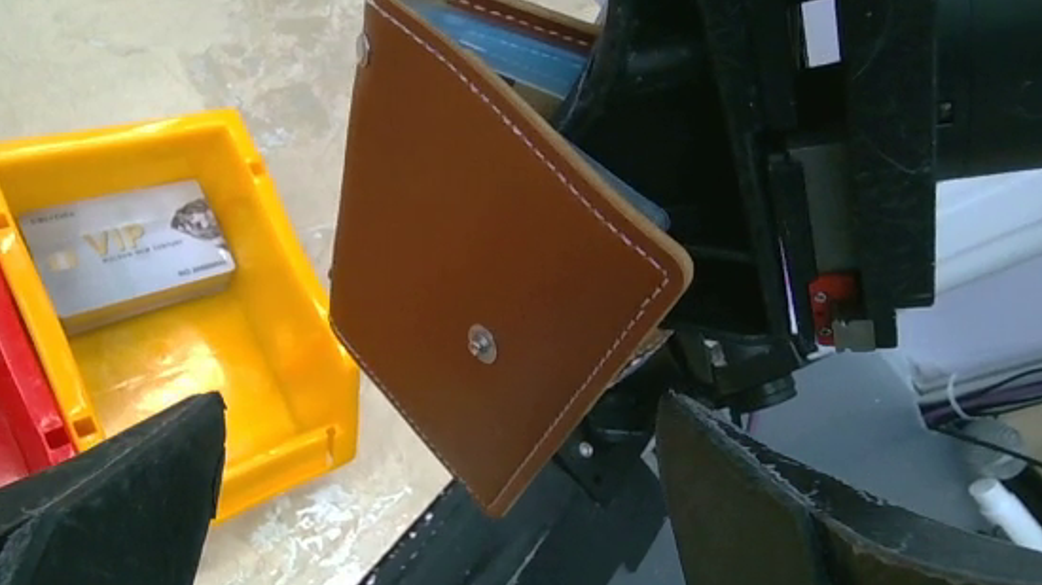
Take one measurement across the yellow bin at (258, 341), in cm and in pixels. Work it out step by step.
Real size ≈ 17.9 cm
Opposite edges: (100, 129), (256, 503)
Size in pixels = √((256 - 100)² + (503 - 129)²) = 405 px
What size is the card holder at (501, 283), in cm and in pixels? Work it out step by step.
Real size ≈ 11.4 cm
Opposite edges: (483, 505), (543, 11)
Size in pixels = √((543 - 483)² + (505 - 11)²) = 498 px
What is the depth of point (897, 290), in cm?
11.8
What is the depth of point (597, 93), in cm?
11.9
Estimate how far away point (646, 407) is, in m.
0.490
